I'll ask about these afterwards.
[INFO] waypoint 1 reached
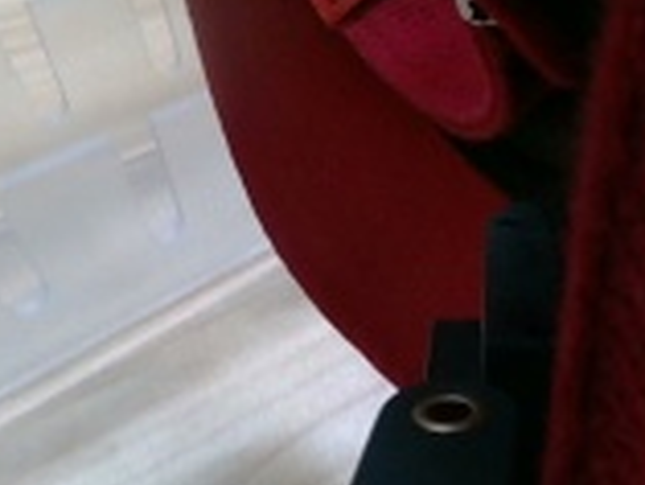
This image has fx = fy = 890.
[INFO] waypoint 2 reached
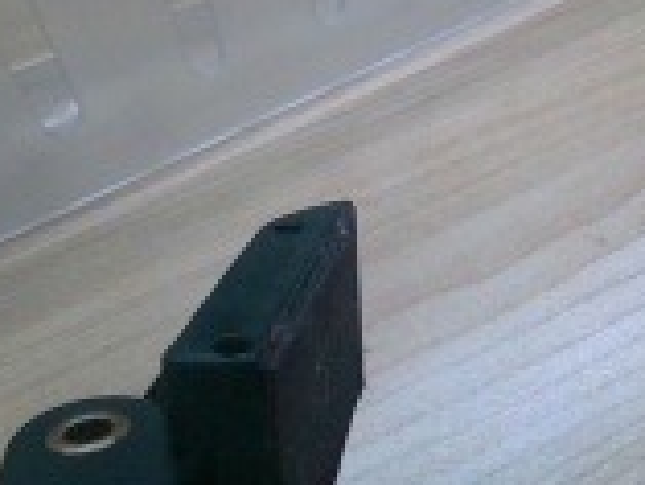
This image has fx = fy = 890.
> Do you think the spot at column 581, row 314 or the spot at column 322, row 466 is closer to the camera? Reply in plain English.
The spot at column 322, row 466 sits closer.
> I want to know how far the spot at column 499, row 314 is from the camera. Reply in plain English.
Close to 219 mm.
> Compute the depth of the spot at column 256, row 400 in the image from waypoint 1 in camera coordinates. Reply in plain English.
The camera is 248 mm from the spot at column 256, row 400 in the image from waypoint 1.
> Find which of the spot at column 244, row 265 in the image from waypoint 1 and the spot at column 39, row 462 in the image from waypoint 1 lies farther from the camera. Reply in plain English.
The spot at column 244, row 265 in the image from waypoint 1 is the more distant one.
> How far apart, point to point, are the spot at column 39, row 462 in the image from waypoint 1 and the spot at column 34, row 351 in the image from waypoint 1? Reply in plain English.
approx 29 mm
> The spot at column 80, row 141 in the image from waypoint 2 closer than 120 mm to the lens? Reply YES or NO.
NO.
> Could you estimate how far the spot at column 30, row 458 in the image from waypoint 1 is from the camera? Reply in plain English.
Looks like 240 mm.
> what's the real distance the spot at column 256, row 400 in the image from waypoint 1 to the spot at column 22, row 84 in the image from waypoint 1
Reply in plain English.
117 mm or so.
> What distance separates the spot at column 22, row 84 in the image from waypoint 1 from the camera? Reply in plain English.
Close to 280 mm.
